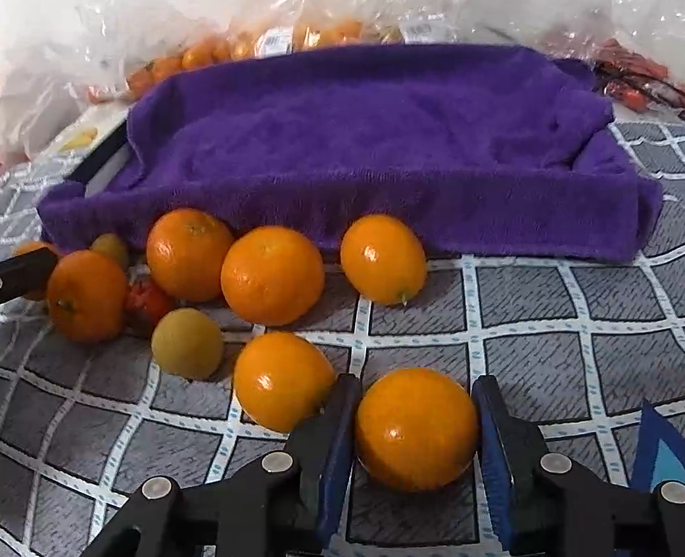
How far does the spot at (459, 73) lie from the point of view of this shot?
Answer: 286 mm.
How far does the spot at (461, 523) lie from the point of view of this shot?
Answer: 95 mm.
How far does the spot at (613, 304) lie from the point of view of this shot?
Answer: 134 mm.
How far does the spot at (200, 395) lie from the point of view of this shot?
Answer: 142 mm.
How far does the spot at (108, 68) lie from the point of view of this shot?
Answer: 378 mm.
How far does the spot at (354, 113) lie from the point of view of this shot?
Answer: 271 mm.
